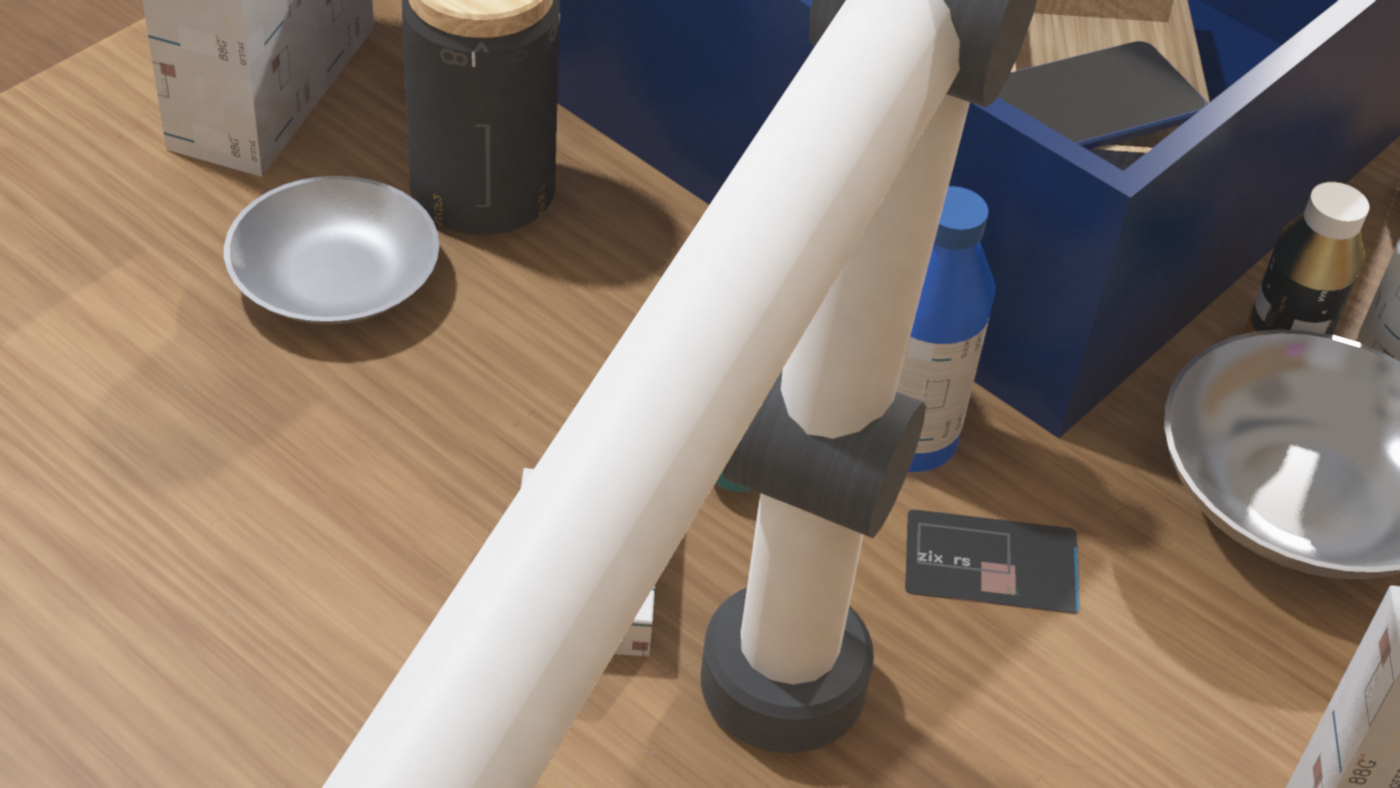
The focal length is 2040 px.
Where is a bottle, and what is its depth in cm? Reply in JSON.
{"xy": [1313, 264], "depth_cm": 107.2}
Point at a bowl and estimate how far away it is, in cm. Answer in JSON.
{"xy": [331, 249], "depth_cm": 113.2}
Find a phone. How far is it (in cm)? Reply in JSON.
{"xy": [1105, 94], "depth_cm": 119.6}
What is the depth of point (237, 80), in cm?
112.6
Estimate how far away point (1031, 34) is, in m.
1.303
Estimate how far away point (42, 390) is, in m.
1.052
